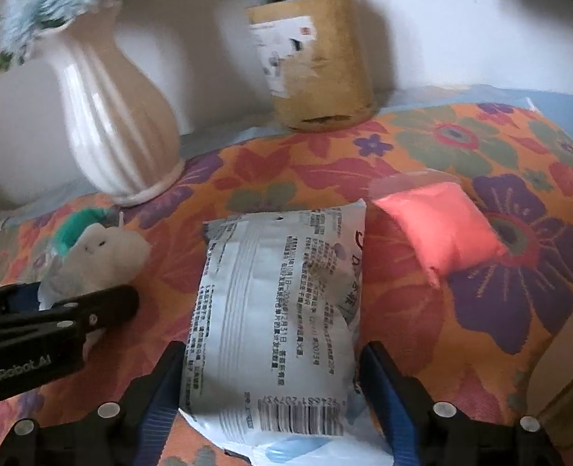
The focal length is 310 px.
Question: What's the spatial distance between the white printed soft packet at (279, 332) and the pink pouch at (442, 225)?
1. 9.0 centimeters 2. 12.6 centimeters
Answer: 1. 9.0 centimeters

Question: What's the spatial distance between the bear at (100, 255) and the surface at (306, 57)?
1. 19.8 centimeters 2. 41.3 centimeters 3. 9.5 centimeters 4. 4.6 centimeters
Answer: 1. 19.8 centimeters

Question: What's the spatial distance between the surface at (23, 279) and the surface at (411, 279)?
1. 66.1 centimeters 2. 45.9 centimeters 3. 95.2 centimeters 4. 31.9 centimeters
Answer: 4. 31.9 centimeters

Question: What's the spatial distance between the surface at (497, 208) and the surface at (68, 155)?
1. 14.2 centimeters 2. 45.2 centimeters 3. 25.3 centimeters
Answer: 2. 45.2 centimeters

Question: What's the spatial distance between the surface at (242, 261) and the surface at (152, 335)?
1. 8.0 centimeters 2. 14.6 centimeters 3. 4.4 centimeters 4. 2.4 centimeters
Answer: 1. 8.0 centimeters

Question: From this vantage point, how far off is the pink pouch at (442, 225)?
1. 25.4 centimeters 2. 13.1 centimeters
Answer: 2. 13.1 centimeters

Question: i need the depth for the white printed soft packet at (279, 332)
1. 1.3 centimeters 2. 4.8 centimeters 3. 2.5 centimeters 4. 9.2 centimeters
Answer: 4. 9.2 centimeters

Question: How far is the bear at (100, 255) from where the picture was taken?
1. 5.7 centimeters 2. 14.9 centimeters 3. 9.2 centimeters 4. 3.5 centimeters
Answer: 2. 14.9 centimeters

